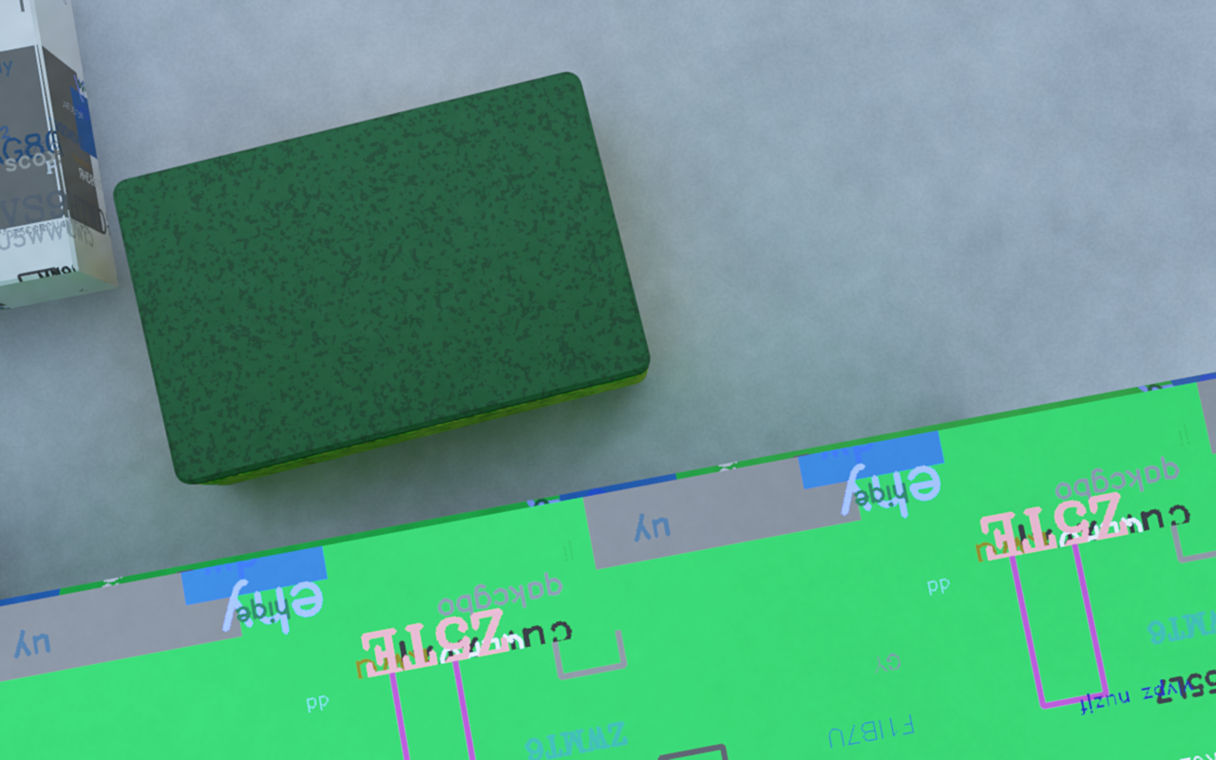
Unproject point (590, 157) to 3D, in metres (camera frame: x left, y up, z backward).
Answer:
(0.004, 0.048, -0.310)

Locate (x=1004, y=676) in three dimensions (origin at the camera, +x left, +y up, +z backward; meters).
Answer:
(-0.047, -0.035, -0.171)

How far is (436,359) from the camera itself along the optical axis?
12.08 inches

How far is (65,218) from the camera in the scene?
1.030 feet

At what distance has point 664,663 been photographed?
0.17m

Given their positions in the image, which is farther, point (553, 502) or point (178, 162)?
point (178, 162)

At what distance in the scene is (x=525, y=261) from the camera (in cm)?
30.8

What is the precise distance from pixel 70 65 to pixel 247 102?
0.132ft

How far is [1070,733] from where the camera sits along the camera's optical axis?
170mm

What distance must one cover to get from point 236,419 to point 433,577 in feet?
0.48

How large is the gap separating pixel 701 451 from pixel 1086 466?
167 millimetres

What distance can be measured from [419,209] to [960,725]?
0.18m

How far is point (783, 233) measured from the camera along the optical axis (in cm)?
34.0

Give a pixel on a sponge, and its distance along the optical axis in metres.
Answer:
(381, 281), 0.308 metres

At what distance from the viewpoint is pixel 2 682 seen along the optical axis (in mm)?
172

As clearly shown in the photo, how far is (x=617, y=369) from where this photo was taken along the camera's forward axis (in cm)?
30.6

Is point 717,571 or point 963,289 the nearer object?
point 717,571

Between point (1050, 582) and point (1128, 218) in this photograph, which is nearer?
point (1050, 582)
